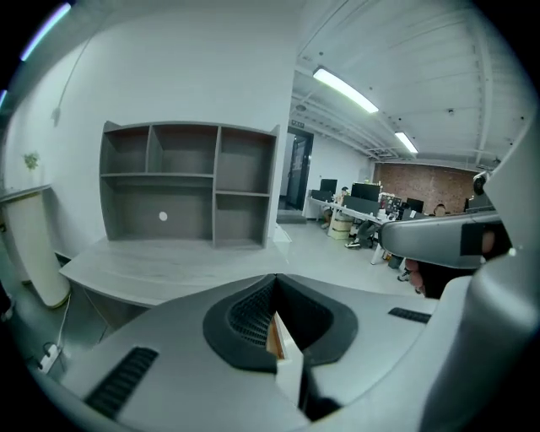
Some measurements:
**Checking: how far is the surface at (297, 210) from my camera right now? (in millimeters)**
It's roughly 3877 mm from the lens.

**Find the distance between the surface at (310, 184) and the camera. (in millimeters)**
The surface at (310, 184) sits about 3595 mm away.

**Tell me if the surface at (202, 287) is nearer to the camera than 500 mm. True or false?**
True.

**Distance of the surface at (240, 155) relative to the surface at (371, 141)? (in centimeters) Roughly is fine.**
About 418 cm apart.

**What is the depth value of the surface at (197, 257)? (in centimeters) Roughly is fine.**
Roughly 49 cm.

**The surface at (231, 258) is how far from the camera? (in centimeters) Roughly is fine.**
It's roughly 53 cm from the lens.

